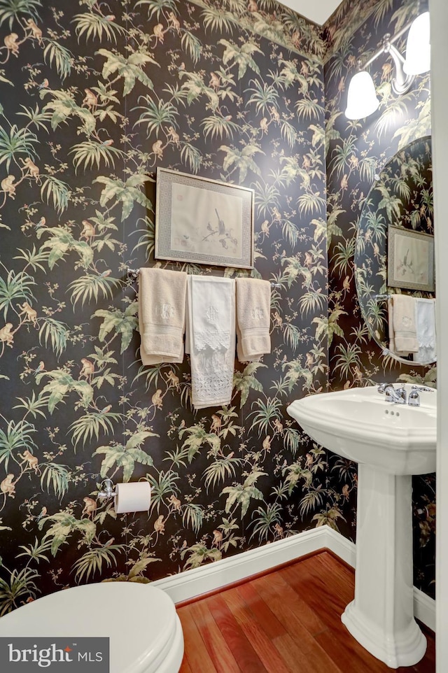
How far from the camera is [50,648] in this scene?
0.85 m

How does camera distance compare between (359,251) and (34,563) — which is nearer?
(34,563)

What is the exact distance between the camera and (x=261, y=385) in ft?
5.28

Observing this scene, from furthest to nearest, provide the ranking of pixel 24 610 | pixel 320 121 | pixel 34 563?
pixel 320 121 → pixel 34 563 → pixel 24 610

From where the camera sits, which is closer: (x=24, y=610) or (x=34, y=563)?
(x=24, y=610)

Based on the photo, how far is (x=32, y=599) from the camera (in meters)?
1.17

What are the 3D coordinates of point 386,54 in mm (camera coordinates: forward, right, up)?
(1487, 766, 1329)

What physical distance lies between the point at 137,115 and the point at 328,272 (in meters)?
1.22

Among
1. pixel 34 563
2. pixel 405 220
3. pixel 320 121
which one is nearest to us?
pixel 34 563

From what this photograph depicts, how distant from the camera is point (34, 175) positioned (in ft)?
3.90

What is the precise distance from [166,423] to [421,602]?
127 cm

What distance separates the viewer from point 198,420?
1.46m

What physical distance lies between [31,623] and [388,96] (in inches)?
94.9

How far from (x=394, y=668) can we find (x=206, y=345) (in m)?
1.34

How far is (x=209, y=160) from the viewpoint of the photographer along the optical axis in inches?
58.4

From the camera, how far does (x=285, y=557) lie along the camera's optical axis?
163cm

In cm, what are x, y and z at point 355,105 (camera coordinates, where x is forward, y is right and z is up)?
(155, 65, 113)

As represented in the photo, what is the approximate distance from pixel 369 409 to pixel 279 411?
44cm

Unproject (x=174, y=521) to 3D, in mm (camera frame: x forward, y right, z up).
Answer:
(1402, -219, -821)

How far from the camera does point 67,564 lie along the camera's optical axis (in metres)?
1.22

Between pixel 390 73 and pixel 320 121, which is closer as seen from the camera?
pixel 390 73

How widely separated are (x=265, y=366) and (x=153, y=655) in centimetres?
112

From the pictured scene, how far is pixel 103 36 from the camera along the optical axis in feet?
4.22
